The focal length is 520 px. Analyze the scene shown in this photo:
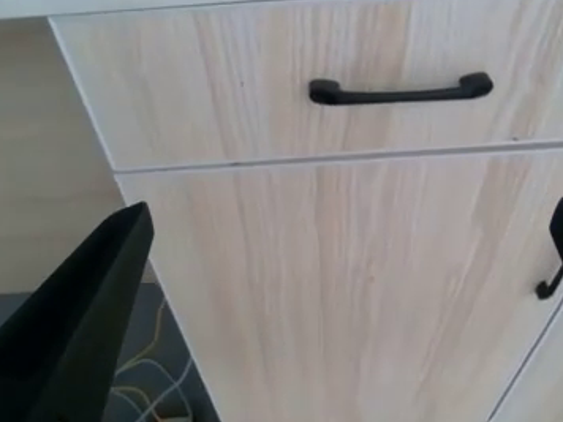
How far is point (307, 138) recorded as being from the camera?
41.8 cm

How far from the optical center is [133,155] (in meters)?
0.420

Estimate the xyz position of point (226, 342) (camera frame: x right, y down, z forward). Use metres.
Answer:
(-0.072, 0.174, 0.683)

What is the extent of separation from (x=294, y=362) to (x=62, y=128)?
0.641m

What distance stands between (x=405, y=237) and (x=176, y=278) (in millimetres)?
250

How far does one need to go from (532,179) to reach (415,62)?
19.6 cm

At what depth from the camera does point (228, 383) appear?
0.763 meters

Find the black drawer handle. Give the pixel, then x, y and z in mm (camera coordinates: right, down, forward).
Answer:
[402, 92], at (88, -86, 375)

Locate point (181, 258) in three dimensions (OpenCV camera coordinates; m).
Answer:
(-0.103, 0.049, 0.537)

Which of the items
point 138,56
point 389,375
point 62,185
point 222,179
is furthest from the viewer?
point 62,185

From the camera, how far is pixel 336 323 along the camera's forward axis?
0.674 m

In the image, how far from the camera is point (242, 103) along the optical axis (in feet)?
1.270

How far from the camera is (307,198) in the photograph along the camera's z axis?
475 mm

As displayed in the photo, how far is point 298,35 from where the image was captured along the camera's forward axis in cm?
34.7

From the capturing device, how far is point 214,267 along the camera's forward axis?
1.819 ft

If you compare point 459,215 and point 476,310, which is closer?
point 459,215

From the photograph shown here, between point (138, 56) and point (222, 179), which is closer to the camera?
point (138, 56)

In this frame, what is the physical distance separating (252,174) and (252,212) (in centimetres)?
5.2
